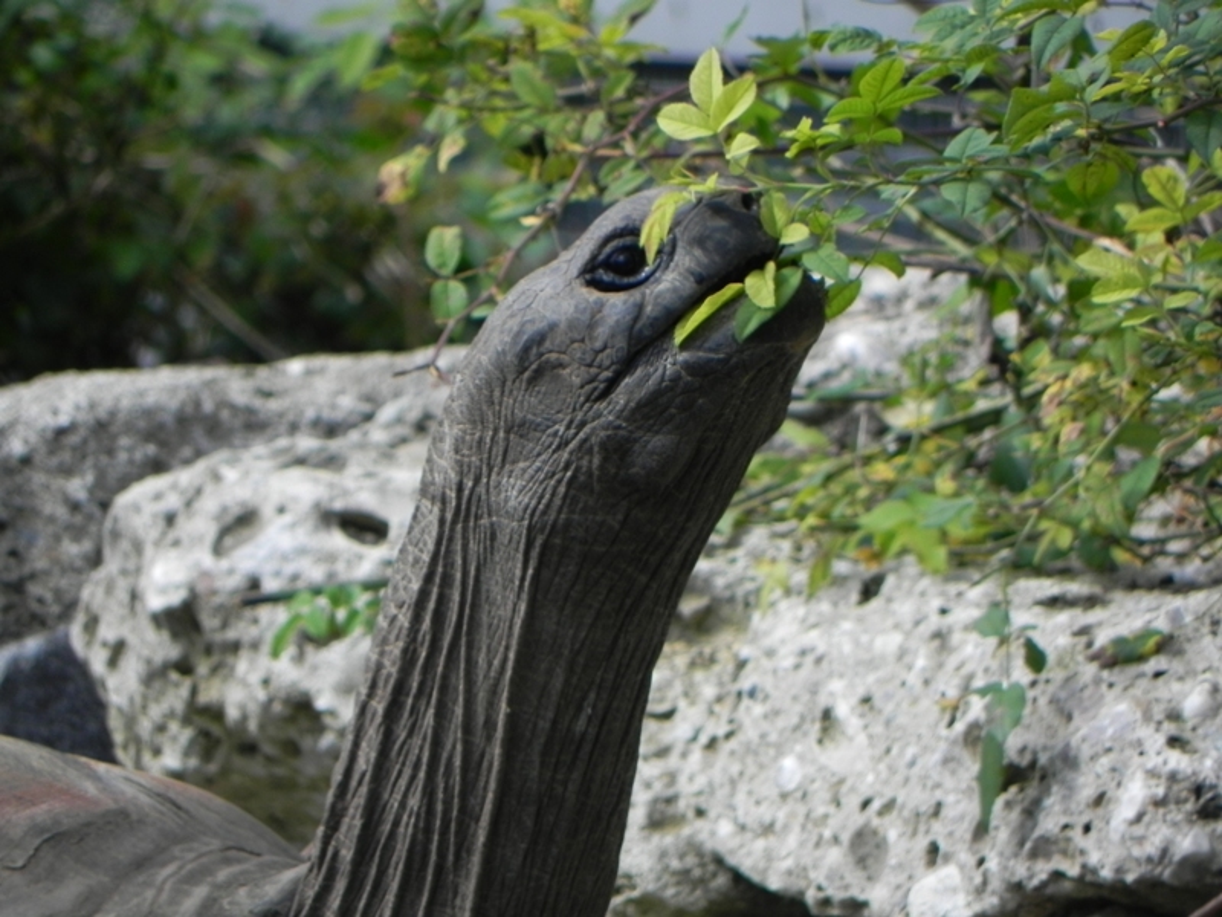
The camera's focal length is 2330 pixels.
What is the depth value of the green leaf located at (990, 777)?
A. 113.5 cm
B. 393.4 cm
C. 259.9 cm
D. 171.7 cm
A. 113.5 cm

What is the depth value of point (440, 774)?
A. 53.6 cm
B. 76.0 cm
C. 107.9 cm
C. 107.9 cm

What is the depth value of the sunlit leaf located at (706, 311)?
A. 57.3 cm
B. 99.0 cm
B. 99.0 cm

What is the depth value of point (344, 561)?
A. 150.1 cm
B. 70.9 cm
A. 150.1 cm

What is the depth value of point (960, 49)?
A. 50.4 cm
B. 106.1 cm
B. 106.1 cm

